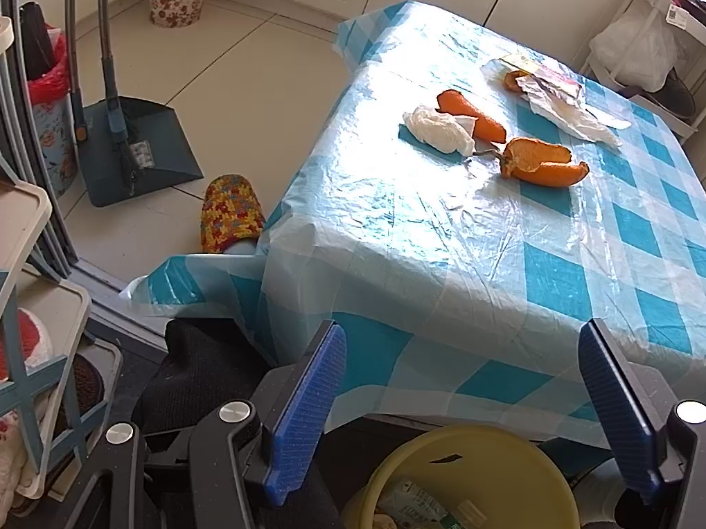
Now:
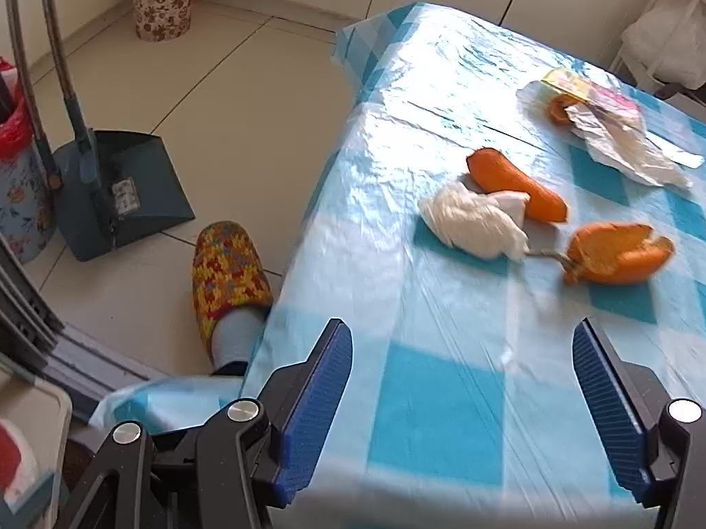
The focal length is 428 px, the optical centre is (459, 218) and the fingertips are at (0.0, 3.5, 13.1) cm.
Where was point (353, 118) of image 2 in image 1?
[359, 70]
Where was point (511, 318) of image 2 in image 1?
[461, 187]
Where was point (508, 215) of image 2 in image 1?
[462, 127]
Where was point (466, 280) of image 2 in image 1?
[432, 163]
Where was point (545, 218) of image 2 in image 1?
[491, 139]
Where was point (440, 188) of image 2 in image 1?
[418, 107]
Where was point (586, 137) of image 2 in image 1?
[530, 97]
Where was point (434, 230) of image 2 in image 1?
[412, 131]
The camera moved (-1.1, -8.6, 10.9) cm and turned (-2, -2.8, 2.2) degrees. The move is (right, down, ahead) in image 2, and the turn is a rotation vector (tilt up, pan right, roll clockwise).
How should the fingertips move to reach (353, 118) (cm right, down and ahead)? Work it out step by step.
In image 1: (359, 70)
Lens distortion: too large to triangulate
Depth ~ 27.5 cm
Right of the camera ~ -7.1 cm
Down from the camera ~ -6.7 cm
From the fingertips = (right, down, depth) - fingertips = (-7.1, -6.7, 27.5) - (0.0, 3.5, 13.1) = (-7.1, -10.2, 14.4) cm
If I closed now, would that point be between the fingertips? no
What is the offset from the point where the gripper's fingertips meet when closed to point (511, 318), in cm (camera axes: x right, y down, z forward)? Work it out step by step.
In image 1: (461, 187)
Lens distortion: small
With the camera's turn undone = (461, 187) rotated by (2, 2.8, -2.2) degrees = (480, 171)
Disparity in y = 171 - 318 = -147 px
Pixels from centre = 171 - 218 = -47 px
Depth = (focal length * move down - pixels from centre * move ahead) / disparity = (428 * (-8.6) - (-47) * 10.9) / (-147) = (-3680.8 - (-512.3)) / (-147) = -3168.5 / (-147) = 21.6 cm
Right of the camera ~ 2.7 cm
Down from the camera ~ 5.2 cm
From the fingertips = (right, down, depth) - fingertips = (2.7, 5.2, 21.6) - (0.0, 3.5, 13.1) = (2.7, 1.7, 8.5) cm
If I closed now, would that point be between the fingertips? no
